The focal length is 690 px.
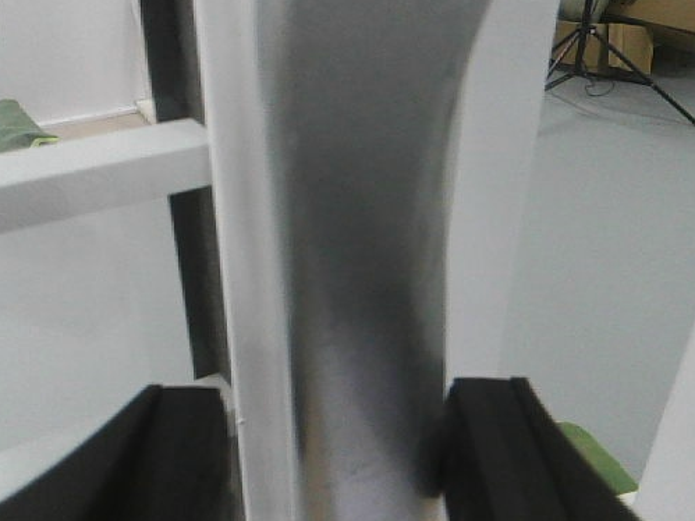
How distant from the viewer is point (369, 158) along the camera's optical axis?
0.093 meters

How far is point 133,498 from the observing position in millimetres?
85

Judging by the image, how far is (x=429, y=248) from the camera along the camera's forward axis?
0.103 metres

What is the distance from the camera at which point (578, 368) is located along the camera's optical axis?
1586 mm

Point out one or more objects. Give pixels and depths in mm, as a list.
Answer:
- curved silver pull handle [353,297]: 102 mm

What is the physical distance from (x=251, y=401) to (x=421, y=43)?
0.132 metres

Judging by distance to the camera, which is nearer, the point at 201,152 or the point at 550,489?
the point at 550,489

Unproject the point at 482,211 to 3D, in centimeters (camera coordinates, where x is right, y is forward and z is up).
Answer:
(4.7, 24.1, 1.7)

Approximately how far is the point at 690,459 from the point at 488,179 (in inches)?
12.09

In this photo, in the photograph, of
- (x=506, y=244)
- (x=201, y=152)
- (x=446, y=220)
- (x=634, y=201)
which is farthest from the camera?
(x=634, y=201)

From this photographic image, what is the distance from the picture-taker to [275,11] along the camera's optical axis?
8.3 centimetres

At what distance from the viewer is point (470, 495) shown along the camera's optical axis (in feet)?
0.311

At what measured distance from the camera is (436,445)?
0.368 feet

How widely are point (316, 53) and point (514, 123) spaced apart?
0.156 meters

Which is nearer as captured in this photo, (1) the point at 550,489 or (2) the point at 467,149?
(1) the point at 550,489

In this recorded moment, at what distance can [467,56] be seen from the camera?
0.092m

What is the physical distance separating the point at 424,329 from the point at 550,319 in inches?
67.87

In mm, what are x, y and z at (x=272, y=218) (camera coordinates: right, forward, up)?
(-10, 94, 6)
